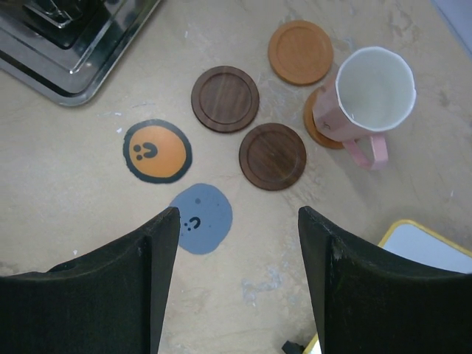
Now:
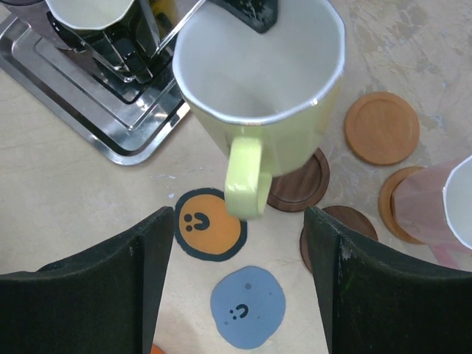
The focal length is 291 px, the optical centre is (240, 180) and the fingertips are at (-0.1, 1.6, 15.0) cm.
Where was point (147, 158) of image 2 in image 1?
[91, 98]
